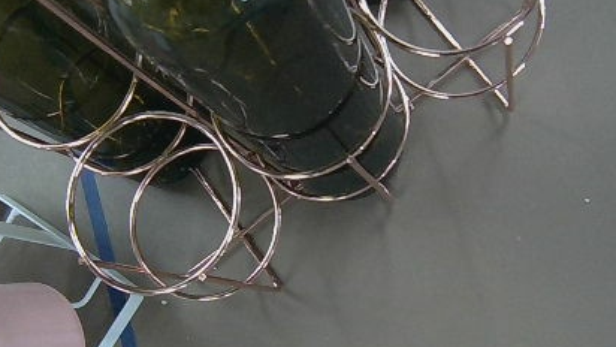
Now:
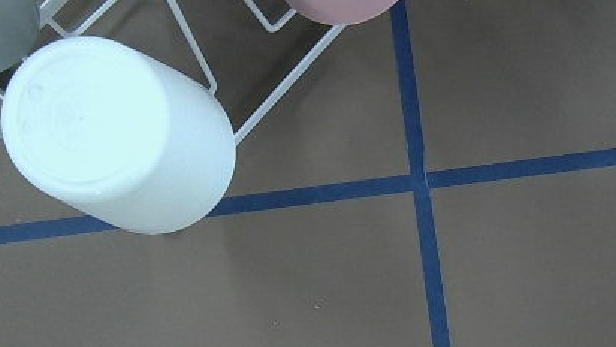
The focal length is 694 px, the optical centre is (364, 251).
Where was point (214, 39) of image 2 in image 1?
out of view
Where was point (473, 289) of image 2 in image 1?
out of view
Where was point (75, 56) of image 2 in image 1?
out of view
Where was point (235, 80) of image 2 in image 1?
out of view
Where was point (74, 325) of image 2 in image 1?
out of view
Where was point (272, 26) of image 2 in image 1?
out of view
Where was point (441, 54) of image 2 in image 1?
out of view
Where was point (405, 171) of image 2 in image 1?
out of view
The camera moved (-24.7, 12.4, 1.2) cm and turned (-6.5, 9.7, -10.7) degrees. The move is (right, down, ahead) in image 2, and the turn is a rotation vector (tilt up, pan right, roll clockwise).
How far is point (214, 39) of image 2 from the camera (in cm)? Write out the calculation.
In image 1: out of view, so can't triangulate
Estimated depth: about 40.3 cm
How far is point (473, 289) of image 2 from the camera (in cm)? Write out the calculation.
In image 1: out of view, so can't triangulate
Estimated depth: about 40.2 cm
